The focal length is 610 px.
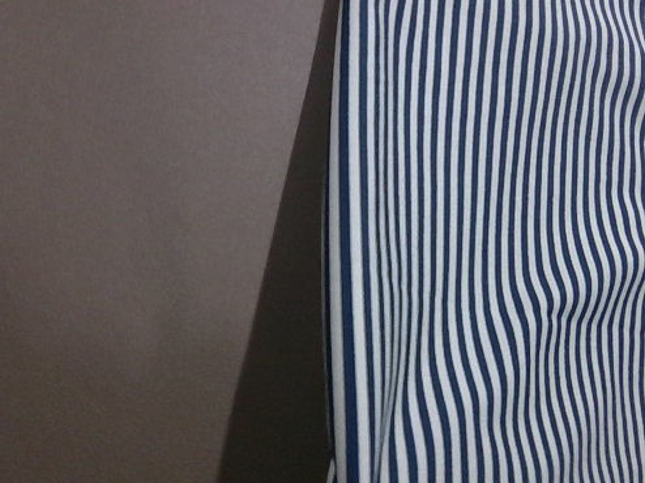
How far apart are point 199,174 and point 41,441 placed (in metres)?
0.085

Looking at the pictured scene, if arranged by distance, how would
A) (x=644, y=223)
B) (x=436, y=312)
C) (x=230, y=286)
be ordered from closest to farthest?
(x=230, y=286) → (x=436, y=312) → (x=644, y=223)

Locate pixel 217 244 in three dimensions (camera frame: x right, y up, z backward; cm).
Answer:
(-3.1, -0.1, -18.1)

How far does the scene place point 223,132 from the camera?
18.8cm

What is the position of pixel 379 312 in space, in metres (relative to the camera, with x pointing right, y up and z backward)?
(0.015, -0.019, -0.162)

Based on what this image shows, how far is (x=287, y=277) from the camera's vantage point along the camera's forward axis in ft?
0.621

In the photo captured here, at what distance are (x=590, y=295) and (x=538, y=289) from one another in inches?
1.11

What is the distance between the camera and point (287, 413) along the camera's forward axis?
0.182m

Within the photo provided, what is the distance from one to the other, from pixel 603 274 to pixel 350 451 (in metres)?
0.147

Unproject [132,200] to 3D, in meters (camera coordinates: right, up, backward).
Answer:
(-0.054, 0.012, -0.173)

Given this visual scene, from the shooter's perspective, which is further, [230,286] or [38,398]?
[230,286]

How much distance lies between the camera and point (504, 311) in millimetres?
220

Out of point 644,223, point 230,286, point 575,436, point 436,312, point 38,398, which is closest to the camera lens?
point 38,398

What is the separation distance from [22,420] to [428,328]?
0.411 feet

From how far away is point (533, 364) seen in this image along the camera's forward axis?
22.4 cm

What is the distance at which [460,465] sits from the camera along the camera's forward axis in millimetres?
198

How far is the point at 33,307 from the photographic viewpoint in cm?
15.8

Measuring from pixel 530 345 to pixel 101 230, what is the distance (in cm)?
15.3

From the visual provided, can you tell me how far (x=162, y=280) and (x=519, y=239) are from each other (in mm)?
133

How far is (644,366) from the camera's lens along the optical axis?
0.258 meters

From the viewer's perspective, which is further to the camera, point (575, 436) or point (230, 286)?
point (575, 436)

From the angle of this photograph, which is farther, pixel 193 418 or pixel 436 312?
pixel 436 312

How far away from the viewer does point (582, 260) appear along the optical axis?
0.239 meters
